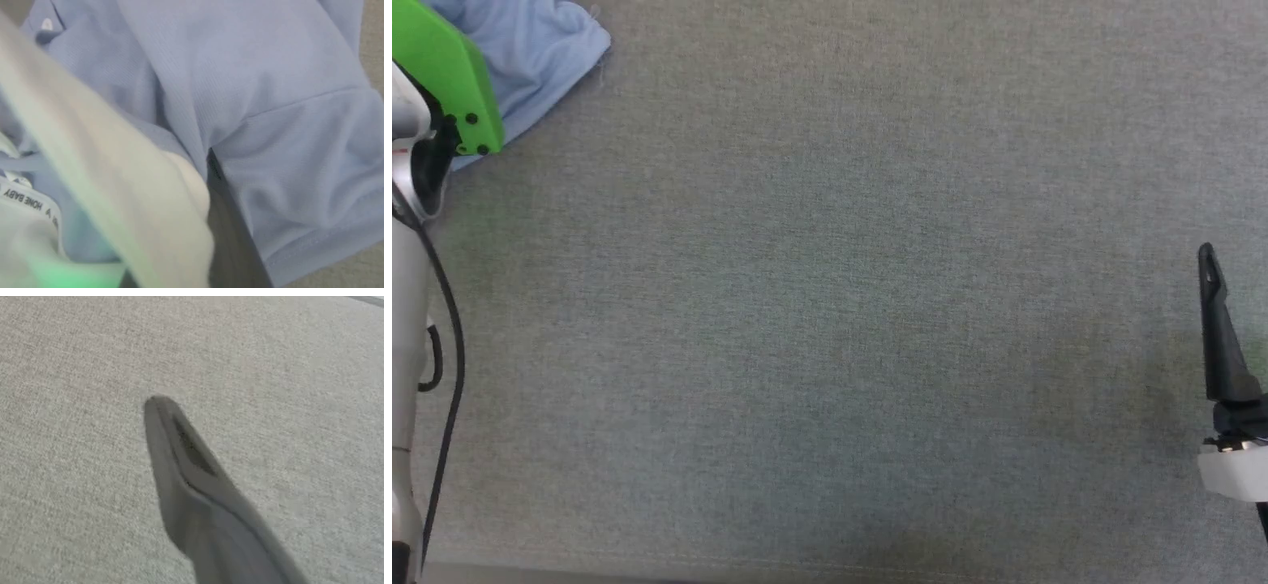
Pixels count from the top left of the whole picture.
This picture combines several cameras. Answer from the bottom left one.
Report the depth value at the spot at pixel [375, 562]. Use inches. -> roughly 7.6 in
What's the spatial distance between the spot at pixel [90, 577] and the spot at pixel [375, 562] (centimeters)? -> roughly 10.0 cm
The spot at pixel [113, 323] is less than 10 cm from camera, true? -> no
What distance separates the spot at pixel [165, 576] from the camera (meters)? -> roughly 0.152 m
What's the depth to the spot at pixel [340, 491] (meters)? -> roughly 0.208 m
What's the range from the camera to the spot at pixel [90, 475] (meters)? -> roughly 0.162 m
